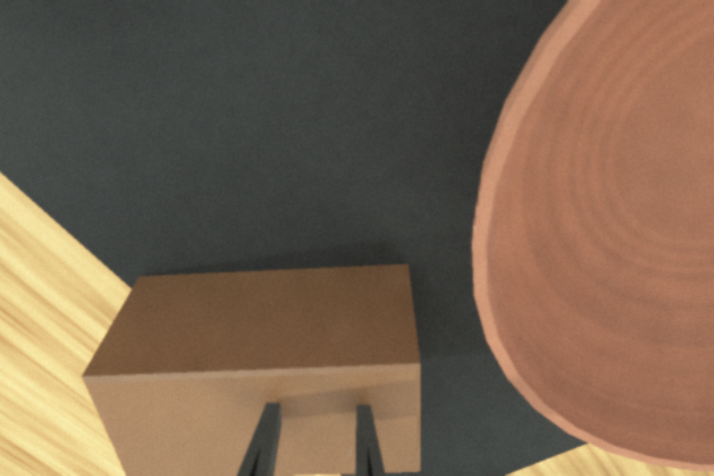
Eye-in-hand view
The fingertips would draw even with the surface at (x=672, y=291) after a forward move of four centimetres.
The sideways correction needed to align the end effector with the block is two centimetres left.
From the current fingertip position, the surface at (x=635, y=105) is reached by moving nine centimetres right, seven centimetres up and five centimetres forward.
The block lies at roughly sixteen centimetres from the camera.
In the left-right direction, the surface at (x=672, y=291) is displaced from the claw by eleven centimetres right.
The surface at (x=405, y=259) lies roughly six centimetres from the fingertips.
